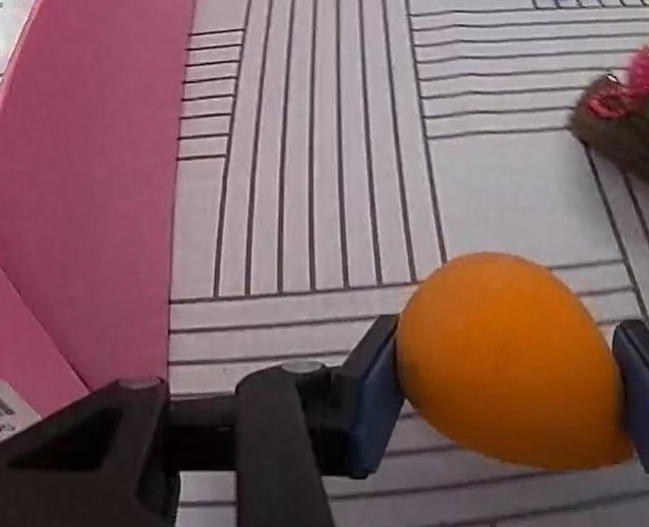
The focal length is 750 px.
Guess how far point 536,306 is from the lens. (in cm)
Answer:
around 13.1 cm
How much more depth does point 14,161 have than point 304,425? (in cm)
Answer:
around 3.5 cm
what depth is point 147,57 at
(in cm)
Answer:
around 23.5 cm
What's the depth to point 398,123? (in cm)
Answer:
around 26.4 cm
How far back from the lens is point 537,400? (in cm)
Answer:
around 12.7 cm
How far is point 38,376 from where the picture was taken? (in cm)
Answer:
around 15.2 cm
